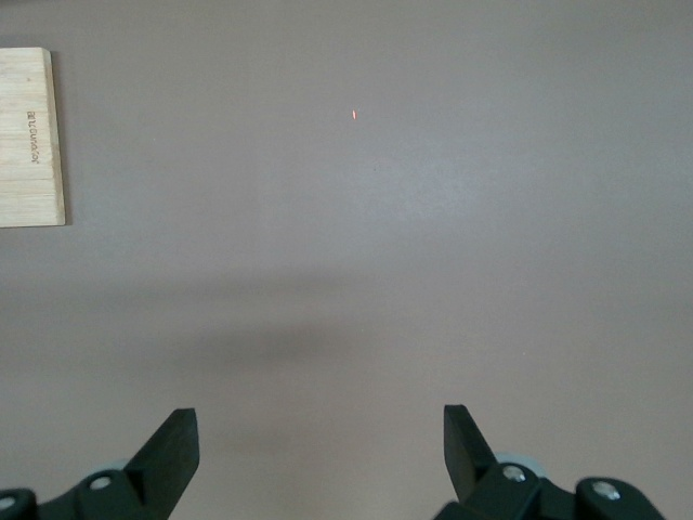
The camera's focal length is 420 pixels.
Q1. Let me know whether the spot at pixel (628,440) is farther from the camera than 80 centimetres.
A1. no

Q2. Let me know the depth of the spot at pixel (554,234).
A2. The depth is 58.3 centimetres.

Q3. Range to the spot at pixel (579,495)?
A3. Looks like 9.8 centimetres.

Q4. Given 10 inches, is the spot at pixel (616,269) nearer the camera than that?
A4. no

